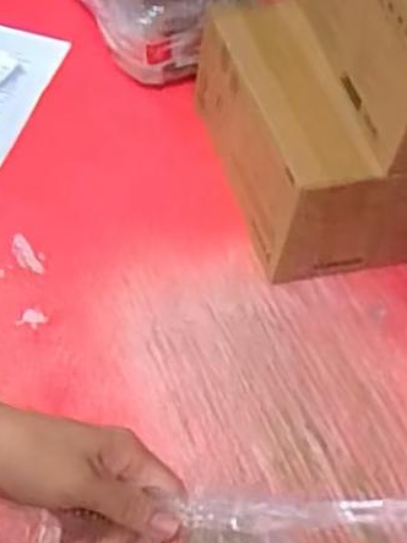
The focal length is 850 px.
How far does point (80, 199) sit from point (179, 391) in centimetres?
27.4

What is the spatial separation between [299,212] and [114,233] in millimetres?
222

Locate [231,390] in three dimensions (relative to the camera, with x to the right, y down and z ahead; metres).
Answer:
(0.026, 0.117, 0.847)

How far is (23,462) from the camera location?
467mm

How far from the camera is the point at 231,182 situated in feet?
3.145

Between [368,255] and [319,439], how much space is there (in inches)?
8.55

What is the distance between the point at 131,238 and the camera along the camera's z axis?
0.953 metres

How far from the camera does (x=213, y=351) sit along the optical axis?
875 millimetres

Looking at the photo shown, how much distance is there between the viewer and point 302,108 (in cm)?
87.4

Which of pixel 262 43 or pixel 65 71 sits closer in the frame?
pixel 262 43

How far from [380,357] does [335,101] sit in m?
0.258

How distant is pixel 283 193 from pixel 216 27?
23.8 centimetres

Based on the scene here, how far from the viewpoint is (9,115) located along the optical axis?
1053mm

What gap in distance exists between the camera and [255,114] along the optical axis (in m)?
0.908

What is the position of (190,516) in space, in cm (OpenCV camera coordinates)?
(-0.8, 14.0, 48.6)

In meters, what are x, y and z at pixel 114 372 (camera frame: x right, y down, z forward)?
(-0.089, 0.100, 0.843)

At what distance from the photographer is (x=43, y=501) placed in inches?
18.50

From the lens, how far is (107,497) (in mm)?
473

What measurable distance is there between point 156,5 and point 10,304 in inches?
15.51
